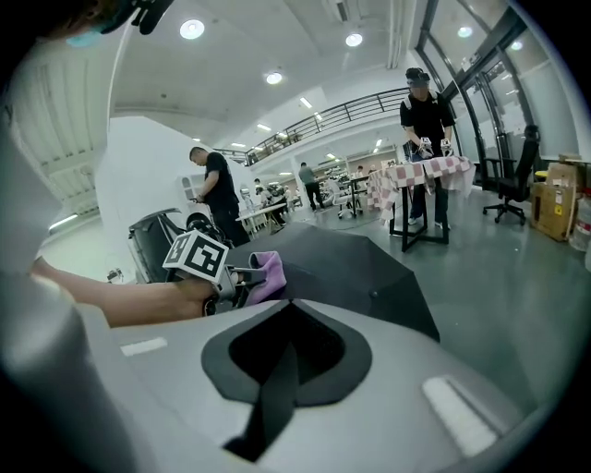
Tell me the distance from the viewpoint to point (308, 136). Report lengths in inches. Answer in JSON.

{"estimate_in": 188.5}

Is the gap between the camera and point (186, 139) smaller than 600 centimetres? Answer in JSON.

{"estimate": true}

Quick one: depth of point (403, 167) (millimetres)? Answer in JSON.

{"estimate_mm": 800}

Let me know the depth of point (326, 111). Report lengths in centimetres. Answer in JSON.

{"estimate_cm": 426.1}

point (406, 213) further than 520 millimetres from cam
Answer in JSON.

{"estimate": true}

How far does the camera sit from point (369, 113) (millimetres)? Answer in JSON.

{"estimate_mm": 3725}

